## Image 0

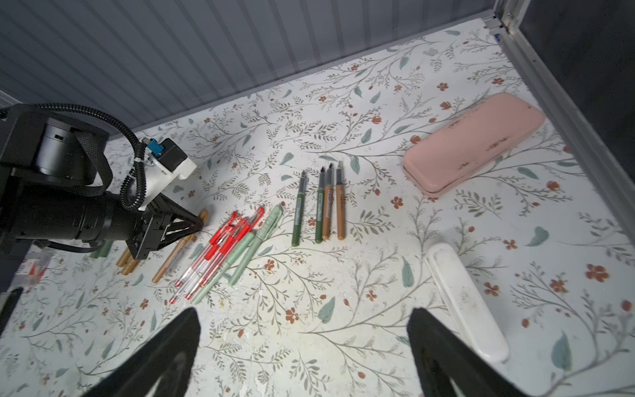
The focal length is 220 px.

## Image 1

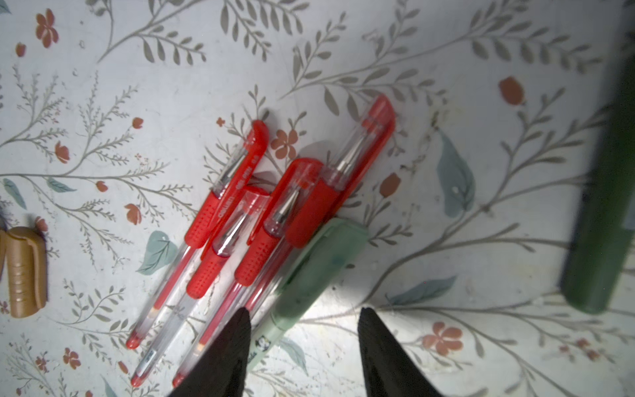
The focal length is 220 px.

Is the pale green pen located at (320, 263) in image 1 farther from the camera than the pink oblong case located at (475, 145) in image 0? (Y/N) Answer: N
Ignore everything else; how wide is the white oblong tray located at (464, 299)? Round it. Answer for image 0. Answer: 3 centimetres
